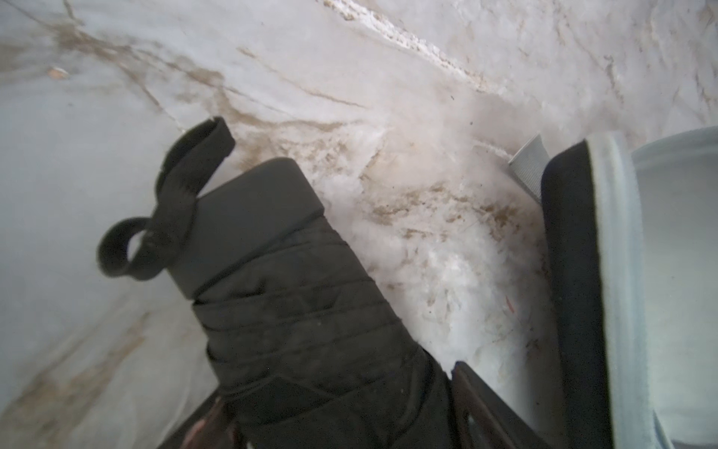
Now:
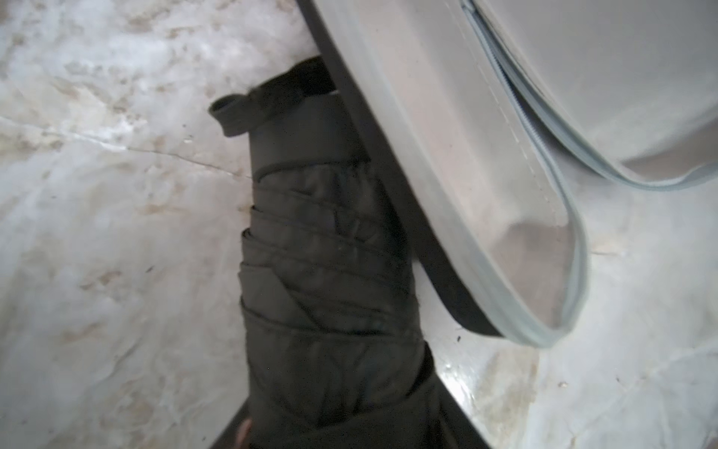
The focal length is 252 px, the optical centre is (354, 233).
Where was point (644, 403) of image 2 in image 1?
out of view
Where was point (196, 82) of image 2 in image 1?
[430, 277]
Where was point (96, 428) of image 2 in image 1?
out of view
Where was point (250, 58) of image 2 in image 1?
[472, 266]
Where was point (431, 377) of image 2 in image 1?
on the gripper
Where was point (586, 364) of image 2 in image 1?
out of view
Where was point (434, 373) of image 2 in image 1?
on the gripper
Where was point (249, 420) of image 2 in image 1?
on the gripper
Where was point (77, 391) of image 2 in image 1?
out of view
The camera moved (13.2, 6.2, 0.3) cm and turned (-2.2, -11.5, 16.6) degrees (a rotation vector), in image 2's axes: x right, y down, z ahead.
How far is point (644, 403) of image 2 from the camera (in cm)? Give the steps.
In image 1: out of view, so can't triangulate
Depth ≈ 10.3 cm
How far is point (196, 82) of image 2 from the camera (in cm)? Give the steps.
In image 1: (430, 277)
Lens distortion: small, but non-square pixels can throw off triangulation
Depth ≈ 10.9 cm
